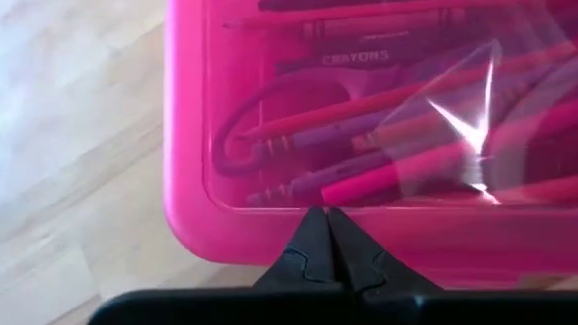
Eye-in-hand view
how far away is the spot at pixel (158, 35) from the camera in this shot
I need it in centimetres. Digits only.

17.6

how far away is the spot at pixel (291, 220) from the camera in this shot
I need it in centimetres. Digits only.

11.8

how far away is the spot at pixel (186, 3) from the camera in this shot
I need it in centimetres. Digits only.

13.8

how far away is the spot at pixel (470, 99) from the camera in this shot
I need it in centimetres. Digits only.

13.8

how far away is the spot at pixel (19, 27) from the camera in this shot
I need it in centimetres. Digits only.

19.4

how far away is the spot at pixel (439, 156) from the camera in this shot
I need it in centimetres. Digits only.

13.6

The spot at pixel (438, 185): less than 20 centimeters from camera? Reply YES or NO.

YES.

